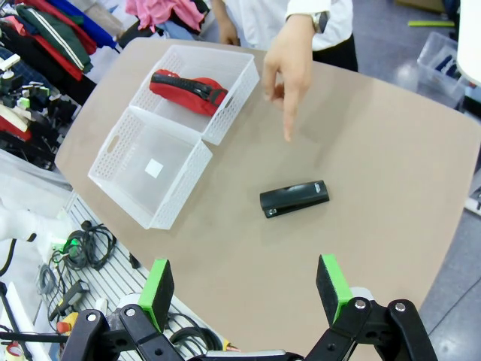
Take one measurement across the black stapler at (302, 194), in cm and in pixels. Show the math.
Actual span ~ 11.5 cm
Endpoints: (261, 207), (326, 188)
Span in the image = sqrt((326 - 261)**2 + (207 - 188)**2) = 68 px
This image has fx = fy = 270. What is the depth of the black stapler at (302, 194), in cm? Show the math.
Depth = focal length * actual span / span in the image = 270 * 11.5 / 68 = 45.7 cm
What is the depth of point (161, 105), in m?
0.718
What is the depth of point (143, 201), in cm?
63.0
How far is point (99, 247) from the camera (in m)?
0.838
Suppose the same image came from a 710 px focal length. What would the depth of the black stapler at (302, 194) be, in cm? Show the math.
Depth = focal length * actual span / span in the image = 710 * 11.5 / 68 = 120.1 cm
